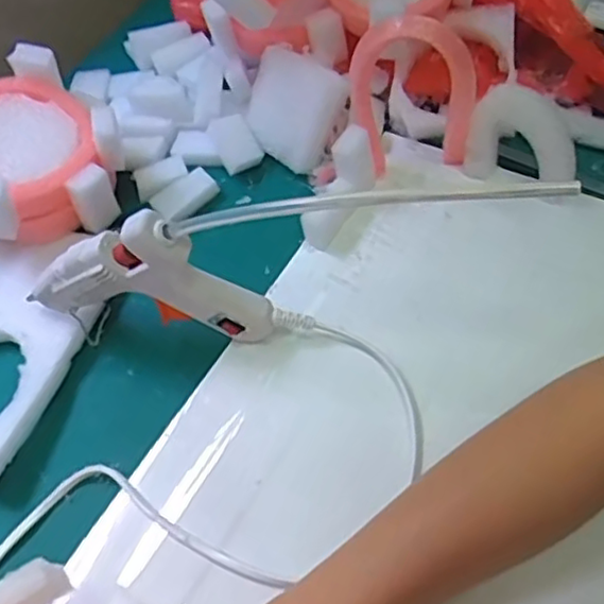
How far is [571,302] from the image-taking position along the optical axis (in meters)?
0.42

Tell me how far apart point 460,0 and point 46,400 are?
402mm

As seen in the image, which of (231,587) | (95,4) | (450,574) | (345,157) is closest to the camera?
(450,574)

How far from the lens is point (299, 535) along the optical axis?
0.37 metres

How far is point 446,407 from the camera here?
0.39 metres

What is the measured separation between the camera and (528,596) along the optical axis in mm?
330

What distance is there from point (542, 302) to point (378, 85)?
0.22m

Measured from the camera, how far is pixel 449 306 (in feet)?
1.40

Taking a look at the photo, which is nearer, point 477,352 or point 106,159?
point 477,352

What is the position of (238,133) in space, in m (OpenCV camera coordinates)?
(-0.049, -0.132, 0.532)

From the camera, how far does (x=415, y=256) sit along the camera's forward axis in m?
0.45

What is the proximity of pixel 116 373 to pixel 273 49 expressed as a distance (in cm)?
26.2

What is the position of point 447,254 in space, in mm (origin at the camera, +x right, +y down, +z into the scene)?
(96, -32, 446)

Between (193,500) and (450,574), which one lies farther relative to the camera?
(193,500)

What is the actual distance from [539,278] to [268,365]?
18.0 cm

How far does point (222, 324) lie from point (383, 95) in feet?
0.77

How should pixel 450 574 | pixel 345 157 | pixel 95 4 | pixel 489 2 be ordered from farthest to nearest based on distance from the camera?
pixel 95 4 > pixel 489 2 > pixel 345 157 > pixel 450 574

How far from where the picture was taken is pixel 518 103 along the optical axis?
44.1 cm

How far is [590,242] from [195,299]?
25.4 centimetres

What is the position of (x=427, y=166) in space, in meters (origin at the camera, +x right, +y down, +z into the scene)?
(0.092, -0.100, 0.494)

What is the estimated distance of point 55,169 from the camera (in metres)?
0.46

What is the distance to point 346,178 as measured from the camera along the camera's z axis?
1.524ft

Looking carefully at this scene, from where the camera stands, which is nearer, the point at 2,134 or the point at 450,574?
the point at 450,574
